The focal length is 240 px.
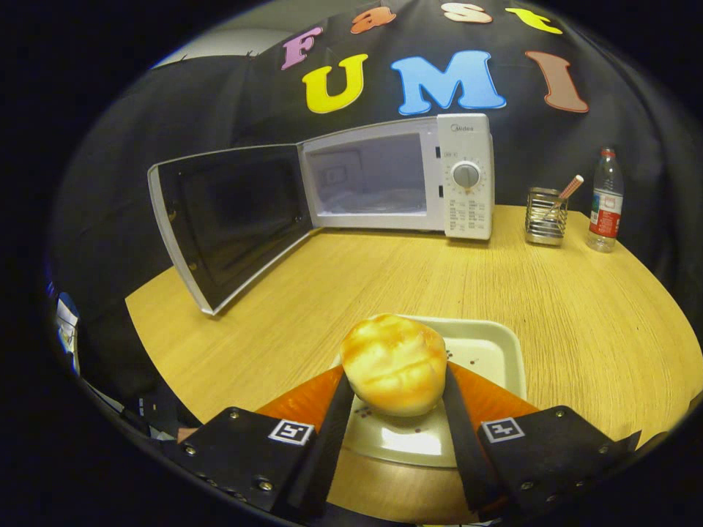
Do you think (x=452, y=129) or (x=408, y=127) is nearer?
(x=452, y=129)

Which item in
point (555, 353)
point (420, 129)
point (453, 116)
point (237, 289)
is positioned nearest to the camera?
point (555, 353)

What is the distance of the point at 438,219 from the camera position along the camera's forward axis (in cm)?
41.5

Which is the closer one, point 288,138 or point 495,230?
point 495,230

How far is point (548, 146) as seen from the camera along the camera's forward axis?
0.42 m

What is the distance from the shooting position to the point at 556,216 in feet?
0.99

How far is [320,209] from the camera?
55.3 cm

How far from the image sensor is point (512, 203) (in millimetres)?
581

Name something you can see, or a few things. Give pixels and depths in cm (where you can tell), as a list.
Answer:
- black cloth wall (143, 110)
- white microwave (465, 176): 32.2 cm
- small metal wire holder (545, 216)
- clear plastic bottle (605, 208)

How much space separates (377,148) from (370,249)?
22.5 cm

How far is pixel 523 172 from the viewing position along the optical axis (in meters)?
0.51

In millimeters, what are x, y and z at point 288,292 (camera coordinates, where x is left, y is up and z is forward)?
(103, -52, 380)

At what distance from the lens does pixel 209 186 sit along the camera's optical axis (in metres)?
0.30

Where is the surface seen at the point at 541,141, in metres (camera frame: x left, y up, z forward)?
(-0.501, 0.412, 0.426)

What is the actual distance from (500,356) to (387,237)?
0.36 m

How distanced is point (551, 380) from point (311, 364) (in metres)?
0.24

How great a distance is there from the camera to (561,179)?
448 millimetres

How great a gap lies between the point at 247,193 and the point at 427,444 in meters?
0.46
